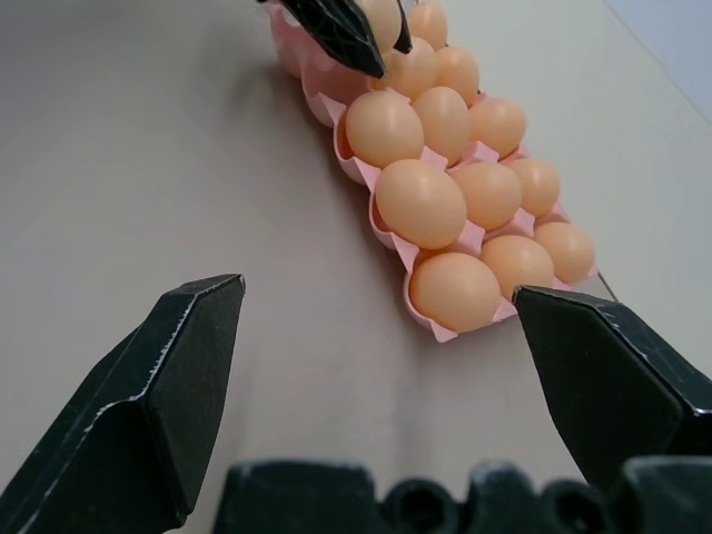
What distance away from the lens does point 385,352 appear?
0.677 ft

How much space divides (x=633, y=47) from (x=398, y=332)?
56.2 cm

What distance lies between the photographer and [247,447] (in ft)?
0.521

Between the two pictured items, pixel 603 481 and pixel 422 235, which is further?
pixel 422 235

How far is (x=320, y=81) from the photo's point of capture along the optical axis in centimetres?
24.1

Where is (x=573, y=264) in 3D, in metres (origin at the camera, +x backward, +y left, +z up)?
(-0.241, -0.123, 0.001)

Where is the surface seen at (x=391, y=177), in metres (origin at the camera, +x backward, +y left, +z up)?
(-0.208, -0.019, 0.042)

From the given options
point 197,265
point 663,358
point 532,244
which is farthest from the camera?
point 532,244

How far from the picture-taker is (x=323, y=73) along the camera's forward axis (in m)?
0.241

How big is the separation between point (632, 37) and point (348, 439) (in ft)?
2.124

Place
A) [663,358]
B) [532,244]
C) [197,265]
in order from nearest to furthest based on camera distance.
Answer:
[663,358] → [197,265] → [532,244]

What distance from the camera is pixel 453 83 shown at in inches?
10.91

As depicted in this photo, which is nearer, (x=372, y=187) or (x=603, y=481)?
(x=603, y=481)

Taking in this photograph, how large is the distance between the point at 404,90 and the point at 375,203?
84 millimetres

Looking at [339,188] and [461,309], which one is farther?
[339,188]

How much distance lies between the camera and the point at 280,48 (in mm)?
257

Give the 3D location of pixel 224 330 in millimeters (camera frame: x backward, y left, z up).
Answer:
(-88, 25, -13)

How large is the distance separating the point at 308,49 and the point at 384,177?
9.3 cm

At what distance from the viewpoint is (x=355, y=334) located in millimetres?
204

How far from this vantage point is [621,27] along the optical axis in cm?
56.7

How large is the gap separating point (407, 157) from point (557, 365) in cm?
15.7

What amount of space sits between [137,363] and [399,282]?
0.181 metres

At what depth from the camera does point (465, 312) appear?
0.197 m
